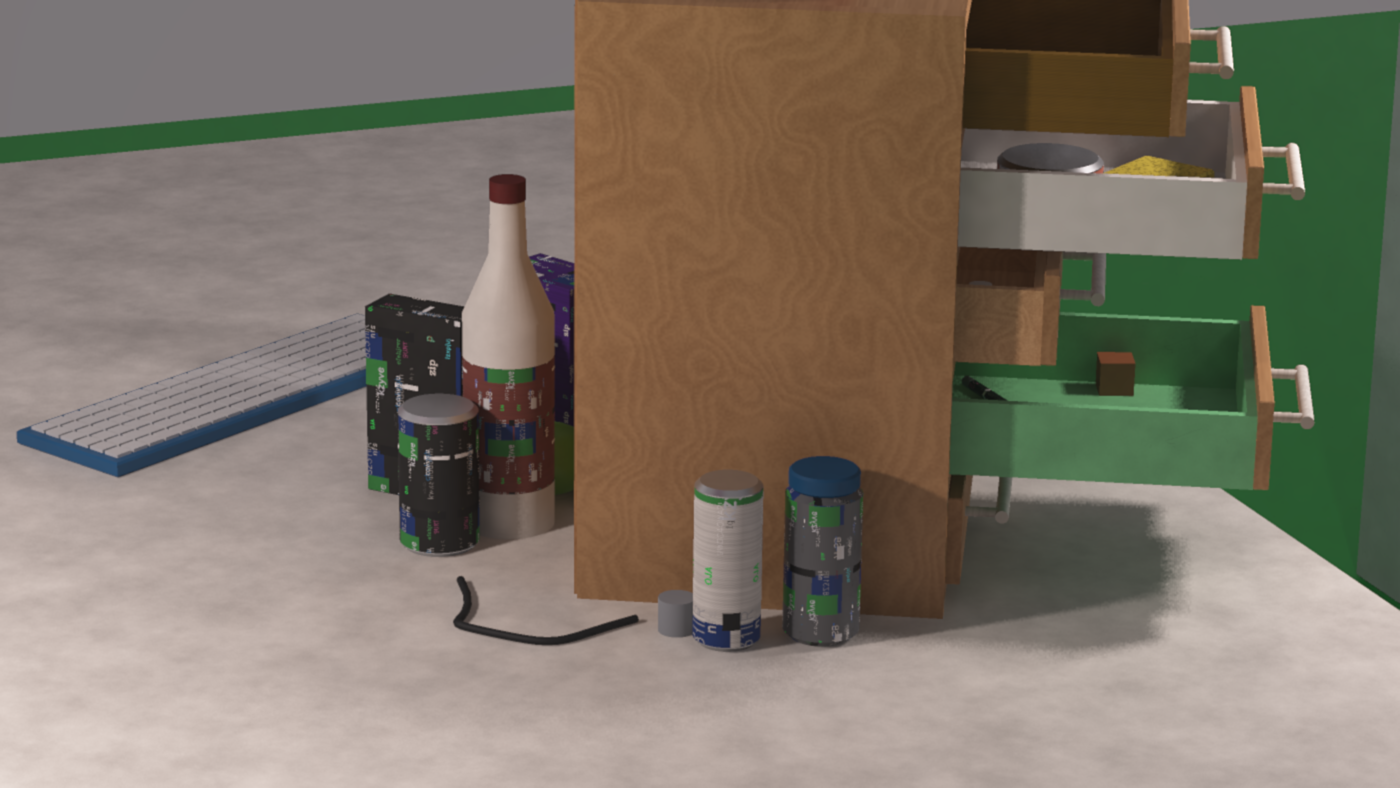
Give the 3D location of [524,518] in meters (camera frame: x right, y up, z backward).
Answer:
(-0.146, -0.104, -3.053)

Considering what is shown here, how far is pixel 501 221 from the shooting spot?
9.803 feet

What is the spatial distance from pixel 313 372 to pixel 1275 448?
2752 mm

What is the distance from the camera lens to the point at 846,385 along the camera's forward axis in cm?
285.3

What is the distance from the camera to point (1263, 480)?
286.9 cm

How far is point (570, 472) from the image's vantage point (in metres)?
3.13

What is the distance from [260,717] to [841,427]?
0.51 metres

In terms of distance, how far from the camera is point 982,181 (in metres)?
2.81

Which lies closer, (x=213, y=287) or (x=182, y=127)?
(x=213, y=287)

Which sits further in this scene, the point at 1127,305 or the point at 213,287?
the point at 1127,305

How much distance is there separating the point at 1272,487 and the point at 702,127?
9.925 feet

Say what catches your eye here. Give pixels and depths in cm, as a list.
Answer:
- jar (822,551): 282.2 cm

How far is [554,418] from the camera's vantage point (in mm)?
3207

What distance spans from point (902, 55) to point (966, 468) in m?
0.35

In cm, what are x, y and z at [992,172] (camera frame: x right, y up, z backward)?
(22.4, 17.0, -281.2)

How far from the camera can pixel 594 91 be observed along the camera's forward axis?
279.6 cm

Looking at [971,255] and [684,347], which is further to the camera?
[971,255]

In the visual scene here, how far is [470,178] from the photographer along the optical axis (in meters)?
4.05
